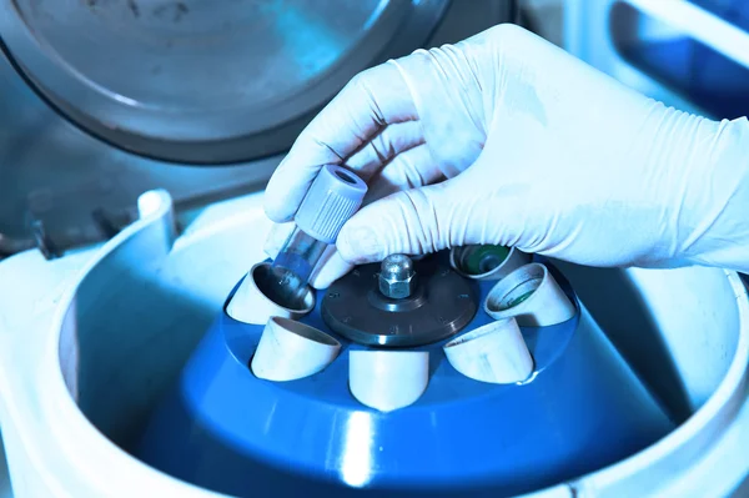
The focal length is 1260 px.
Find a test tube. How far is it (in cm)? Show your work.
Position in the image: (317, 226)
Endpoints: (280, 291), (348, 171)
Size in pixels = sqrt((348 - 280)^2 + (291 - 171)^2) = 138 px
True size ≈ 5.8 cm
Distance from the camera = focal length * true size / size in pixels = 1260 * 5.8 / 138 = 53.0 cm
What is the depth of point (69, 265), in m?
0.589
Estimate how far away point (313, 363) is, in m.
0.494
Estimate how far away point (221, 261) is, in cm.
61.4
